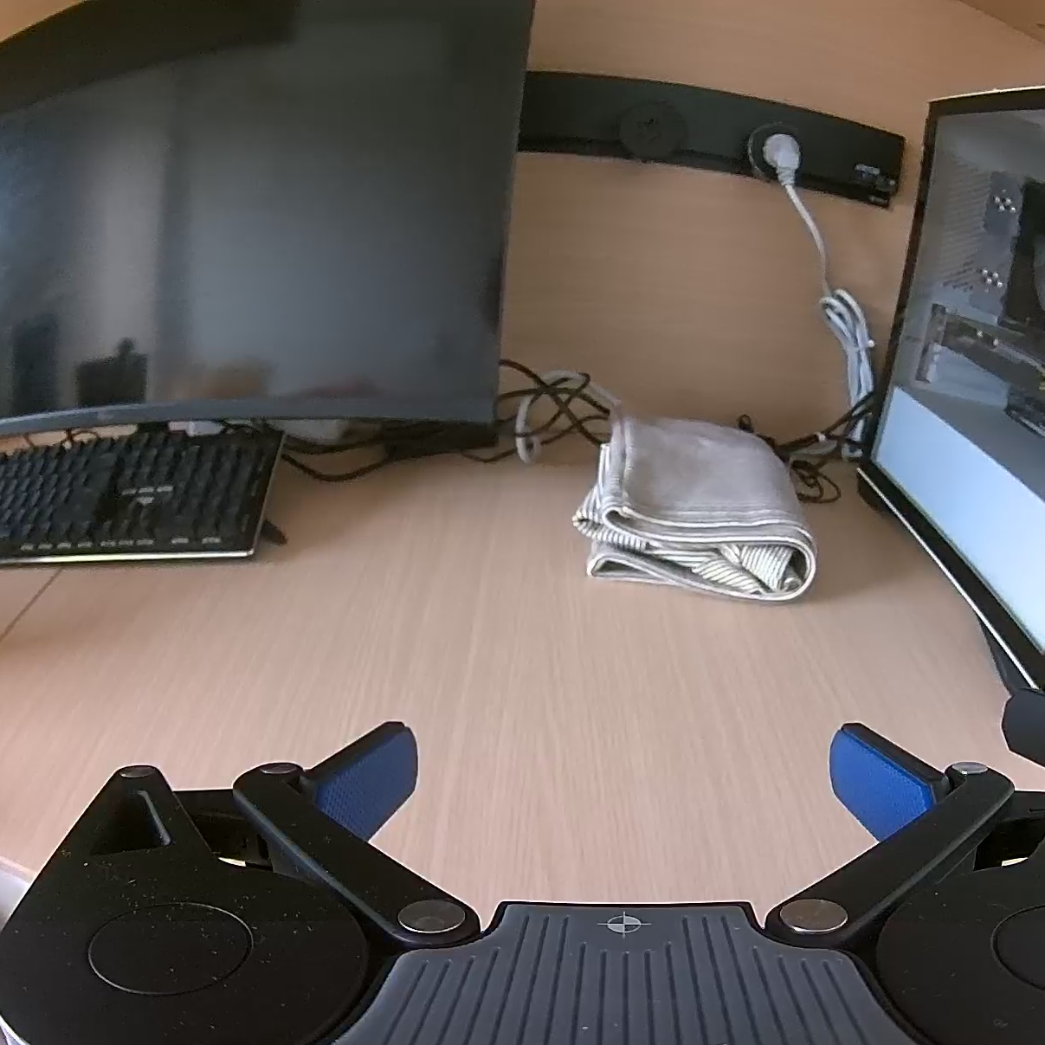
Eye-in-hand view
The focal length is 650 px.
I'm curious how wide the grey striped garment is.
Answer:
0.151 meters
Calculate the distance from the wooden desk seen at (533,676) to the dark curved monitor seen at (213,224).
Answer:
0.404 meters
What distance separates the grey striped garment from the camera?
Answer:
0.443 meters
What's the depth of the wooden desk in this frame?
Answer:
0.364 meters
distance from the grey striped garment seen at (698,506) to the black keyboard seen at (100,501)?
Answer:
0.469 meters
